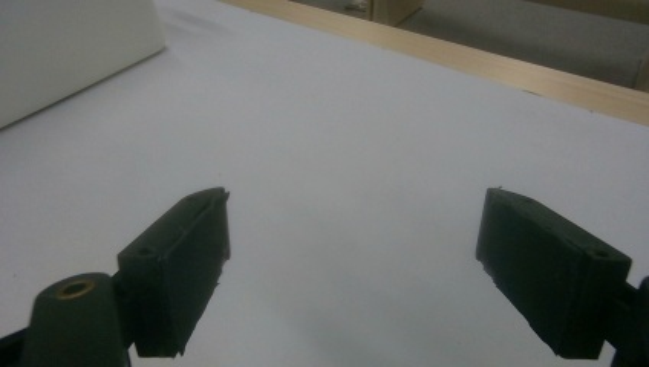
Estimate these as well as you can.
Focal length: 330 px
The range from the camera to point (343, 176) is 241 mm.
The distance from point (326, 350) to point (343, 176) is 117 mm.
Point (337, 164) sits 249 mm from the camera.
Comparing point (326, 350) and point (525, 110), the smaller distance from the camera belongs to point (326, 350).
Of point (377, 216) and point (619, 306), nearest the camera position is point (619, 306).
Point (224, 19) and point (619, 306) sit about 466 mm from each other.
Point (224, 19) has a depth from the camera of 423 mm.
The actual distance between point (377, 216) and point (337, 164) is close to 53 mm.
